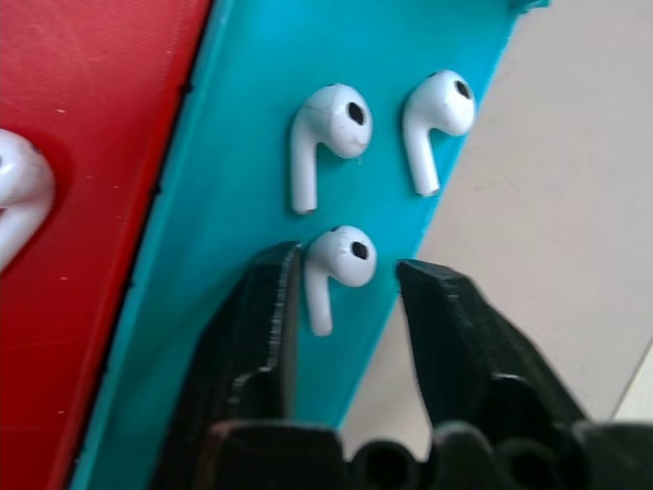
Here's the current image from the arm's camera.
Q1. Work out whether the point at <120, 69> or the single earbud at <343, 264> is the more distant one.
A1. The single earbud at <343, 264>.

Q2. The point at <98, 452> is how far from the camera?
A2. About 87 mm.

Q3. So how far away from us is the point at <302, 263> in this picture?
A3. About 106 mm.

